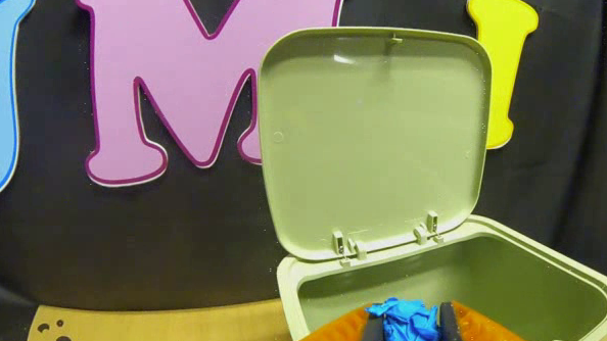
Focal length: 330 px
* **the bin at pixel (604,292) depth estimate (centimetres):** 13.5
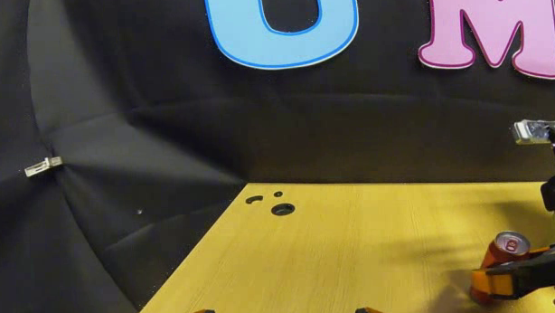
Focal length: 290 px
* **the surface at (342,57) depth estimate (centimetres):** 51.9
